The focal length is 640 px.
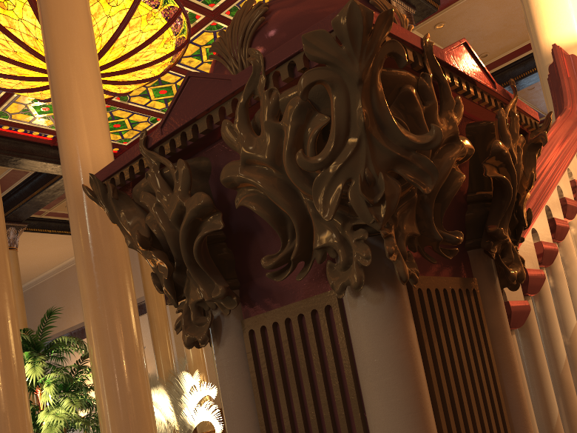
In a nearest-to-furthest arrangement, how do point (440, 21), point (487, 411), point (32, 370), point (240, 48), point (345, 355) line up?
1. point (345, 355)
2. point (487, 411)
3. point (240, 48)
4. point (32, 370)
5. point (440, 21)

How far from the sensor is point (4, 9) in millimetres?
7545

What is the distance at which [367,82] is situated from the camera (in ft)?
2.07

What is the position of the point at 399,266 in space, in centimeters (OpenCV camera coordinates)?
(11, 5, 64)

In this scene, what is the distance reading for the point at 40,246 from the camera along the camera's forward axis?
55.5 ft

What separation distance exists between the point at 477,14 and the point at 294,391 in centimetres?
1028

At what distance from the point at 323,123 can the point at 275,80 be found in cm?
7

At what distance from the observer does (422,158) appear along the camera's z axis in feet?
2.16

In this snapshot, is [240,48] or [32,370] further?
[32,370]

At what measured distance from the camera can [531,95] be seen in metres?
13.4

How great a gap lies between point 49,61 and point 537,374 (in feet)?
14.0

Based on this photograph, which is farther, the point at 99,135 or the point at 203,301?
the point at 99,135

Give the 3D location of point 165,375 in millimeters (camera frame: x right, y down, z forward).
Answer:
(-2132, 2789, 11132)

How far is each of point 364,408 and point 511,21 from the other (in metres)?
10.8

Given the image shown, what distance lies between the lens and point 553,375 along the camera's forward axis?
1.36m

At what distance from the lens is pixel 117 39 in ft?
26.8

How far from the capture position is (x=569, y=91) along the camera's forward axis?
7.08 feet

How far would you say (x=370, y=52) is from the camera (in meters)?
0.62

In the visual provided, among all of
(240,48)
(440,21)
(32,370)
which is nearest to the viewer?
(240,48)

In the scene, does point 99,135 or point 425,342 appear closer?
point 425,342

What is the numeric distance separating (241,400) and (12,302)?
3.30 metres

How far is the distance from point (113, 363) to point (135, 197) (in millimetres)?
3470

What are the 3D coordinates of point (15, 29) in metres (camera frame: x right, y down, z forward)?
(-3.06, -2.04, 7.73)
